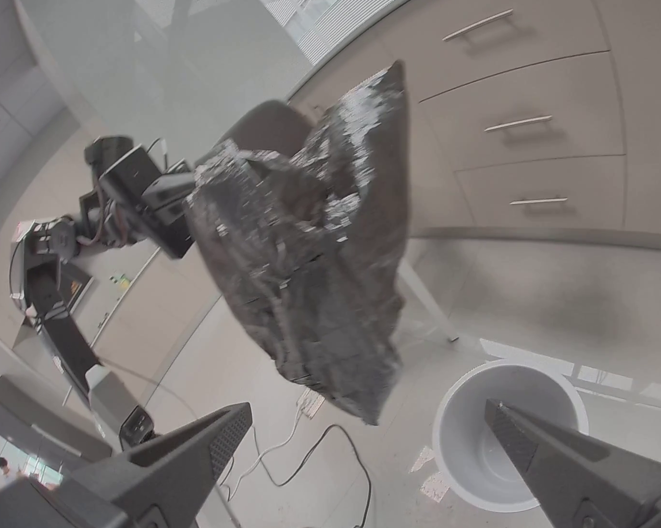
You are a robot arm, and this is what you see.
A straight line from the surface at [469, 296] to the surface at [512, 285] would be 143 millimetres long.
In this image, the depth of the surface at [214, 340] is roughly 1891 millimetres.
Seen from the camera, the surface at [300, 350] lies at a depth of 164 millimetres.
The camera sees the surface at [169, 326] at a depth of 2142 millimetres.
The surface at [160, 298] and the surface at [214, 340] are 725 millimetres apart.
